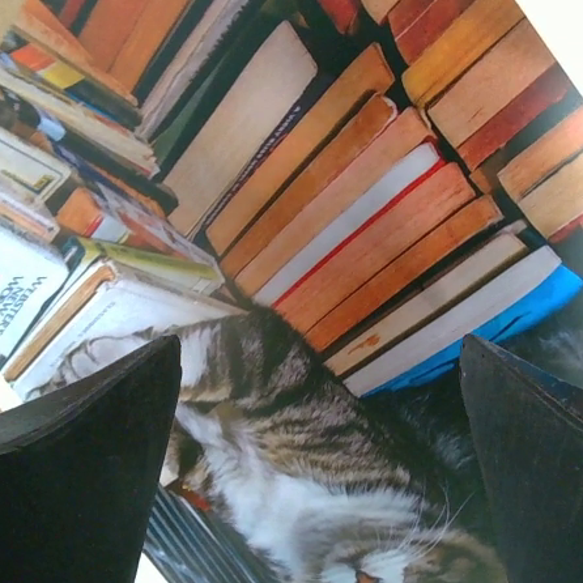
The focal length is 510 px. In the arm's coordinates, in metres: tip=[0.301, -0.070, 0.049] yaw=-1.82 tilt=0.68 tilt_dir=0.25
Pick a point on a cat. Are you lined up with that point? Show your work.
Cat: at (330, 524)
Spot straight below the gripper: (351, 315)
Offset right in the image ~ -0.010 m
Offset up in the image ~ -0.096 m
Image right, in the arm's axes = (cos(yaw), sin(yaw)) = (cos(-1.82), sin(-1.82)) = (-0.247, -0.969)
Image up, in the arm's axes = (-sin(yaw), cos(yaw)) = (0.969, -0.247)
Move = offset right * image right + offset up * image up = -0.010 * (-0.247, -0.969) + (-0.096) * (0.969, -0.247) = (-0.091, 0.033) m
Goal = tip + move = (0.301, -0.070) + (-0.091, 0.033) = (0.210, -0.037) m
Length of the move = sqrt((-0.091)**2 + 0.033**2) = 0.097 m
Lined up (within 0.02 m)? 0.097 >= 0.02, so no
